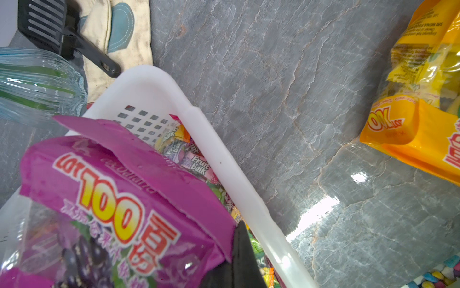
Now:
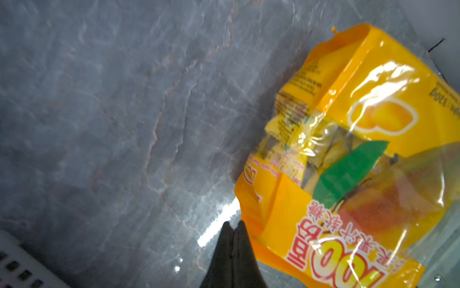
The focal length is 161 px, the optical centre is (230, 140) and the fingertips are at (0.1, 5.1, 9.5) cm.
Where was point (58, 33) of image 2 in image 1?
[244, 18]
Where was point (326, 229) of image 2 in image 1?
out of view
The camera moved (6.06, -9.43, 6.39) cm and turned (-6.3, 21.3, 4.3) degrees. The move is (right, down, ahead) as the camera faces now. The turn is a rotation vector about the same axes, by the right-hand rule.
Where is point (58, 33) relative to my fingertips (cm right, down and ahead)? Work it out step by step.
Match in image 1: (244, 18)
Lens distortion: small
Corrected for the turn = (244, 18) rotated by (6.3, -21.3, -4.3) degrees = (169, -19)
Shift in x = 169 − 58 = 111 px
Pixels from centre = 169 − 230 = -61 px
Depth = (focal length × move right − pixels from centre × move ahead) / shift = (161 × 6.06 − (-61) × 6.39) / 111 = (975.66 − (-389.79)) / 111 = 1365.45 / 111 = 12.3 cm
Right of the camera ≈ -13.2 cm
Down from the camera ≈ -7.7 cm
From the fingertips = (right, down, depth) − fingertips = (-13.2, -7.7, 12.3) − (0.1, 5.1, 9.5) = (-13.3, -12.8, 2.8) cm
Would the fingertips close on that exact spot? no
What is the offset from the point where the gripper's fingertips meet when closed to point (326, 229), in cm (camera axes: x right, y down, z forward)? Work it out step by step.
Match in image 1: out of view, so can't triangulate
Estimated depth ≈ 10.2 cm
Right of the camera ≈ 6.1 cm
Down from the camera ≈ 5.2 cm
From the fingertips = (right, down, depth) − fingertips = (6.1, 5.2, 10.2) − (0.1, 5.1, 9.5) = (6.0, 0.1, 0.7) cm
Would the fingertips close on that exact spot? no
